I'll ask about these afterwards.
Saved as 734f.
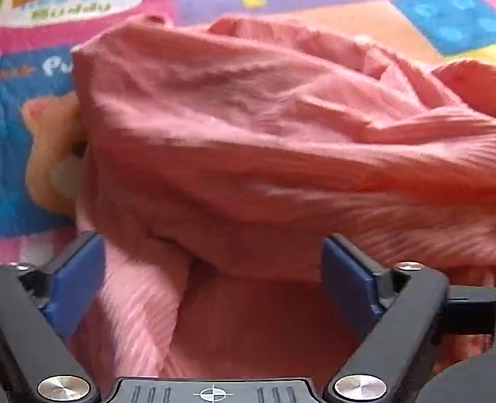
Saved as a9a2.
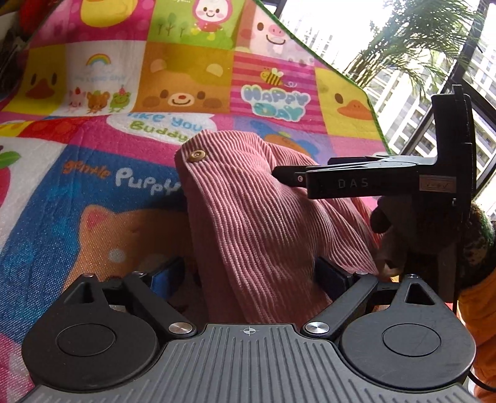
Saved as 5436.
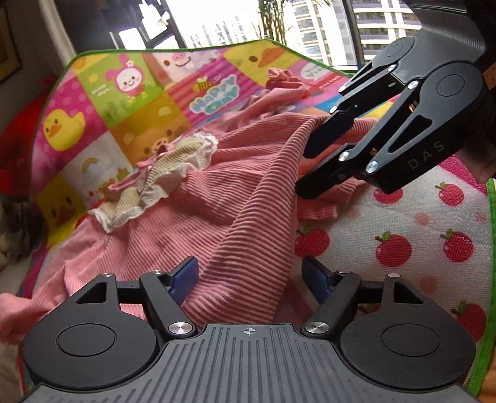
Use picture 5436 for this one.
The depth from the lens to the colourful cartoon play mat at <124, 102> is 519mm.
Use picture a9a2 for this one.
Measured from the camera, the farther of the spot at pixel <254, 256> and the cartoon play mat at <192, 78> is the cartoon play mat at <192, 78>.
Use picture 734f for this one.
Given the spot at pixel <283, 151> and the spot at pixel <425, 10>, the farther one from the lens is the spot at pixel <425, 10>.
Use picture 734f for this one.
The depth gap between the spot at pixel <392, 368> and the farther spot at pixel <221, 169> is 123mm.
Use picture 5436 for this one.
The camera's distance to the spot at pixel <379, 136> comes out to 107mm.
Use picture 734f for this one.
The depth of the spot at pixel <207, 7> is 421mm.
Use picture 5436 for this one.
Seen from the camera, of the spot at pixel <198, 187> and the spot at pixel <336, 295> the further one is the spot at pixel <198, 187>.
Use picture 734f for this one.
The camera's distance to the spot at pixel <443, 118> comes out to 178mm.
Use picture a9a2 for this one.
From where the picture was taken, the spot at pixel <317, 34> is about 1971mm away.
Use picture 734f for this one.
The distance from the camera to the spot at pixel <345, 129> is 210mm.
